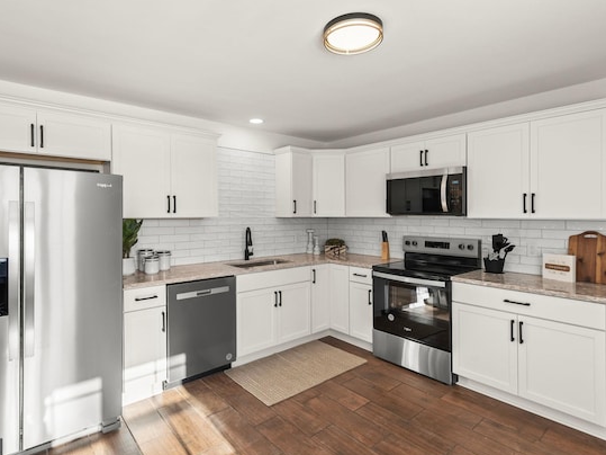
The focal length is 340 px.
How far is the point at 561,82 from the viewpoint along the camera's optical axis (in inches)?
112

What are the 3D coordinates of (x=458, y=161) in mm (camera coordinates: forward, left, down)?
(3324, -1457, -624)

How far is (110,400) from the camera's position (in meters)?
2.37

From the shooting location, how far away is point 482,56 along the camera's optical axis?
2338mm

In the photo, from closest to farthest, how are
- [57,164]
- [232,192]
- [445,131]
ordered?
1. [57,164]
2. [445,131]
3. [232,192]

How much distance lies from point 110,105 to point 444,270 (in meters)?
3.49

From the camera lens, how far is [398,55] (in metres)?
2.28

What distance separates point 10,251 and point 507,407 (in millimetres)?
3661

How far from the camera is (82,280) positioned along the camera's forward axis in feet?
7.28

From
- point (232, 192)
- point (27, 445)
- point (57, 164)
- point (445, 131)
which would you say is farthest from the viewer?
point (232, 192)

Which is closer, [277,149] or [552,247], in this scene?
[552,247]

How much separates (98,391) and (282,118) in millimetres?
2953

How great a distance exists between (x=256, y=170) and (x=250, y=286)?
153cm

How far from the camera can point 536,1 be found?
1.75m

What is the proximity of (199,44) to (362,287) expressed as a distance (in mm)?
2783

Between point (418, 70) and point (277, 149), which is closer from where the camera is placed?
point (418, 70)

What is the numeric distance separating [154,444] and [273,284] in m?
1.73

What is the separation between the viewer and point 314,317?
398 cm

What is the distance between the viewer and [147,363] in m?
2.76

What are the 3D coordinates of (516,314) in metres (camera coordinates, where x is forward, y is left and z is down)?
(2.72, -1.62, 0.66)

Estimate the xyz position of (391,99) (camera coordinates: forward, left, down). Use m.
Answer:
(3.16, -0.80, -1.16)

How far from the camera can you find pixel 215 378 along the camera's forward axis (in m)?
3.14

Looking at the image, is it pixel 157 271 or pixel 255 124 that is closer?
pixel 157 271
